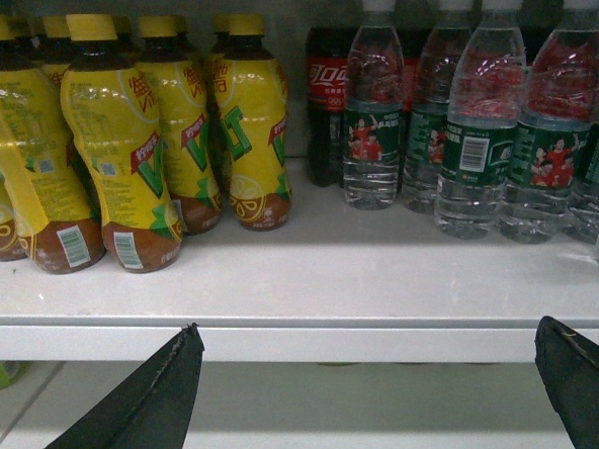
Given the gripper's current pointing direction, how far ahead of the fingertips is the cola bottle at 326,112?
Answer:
42.5 cm
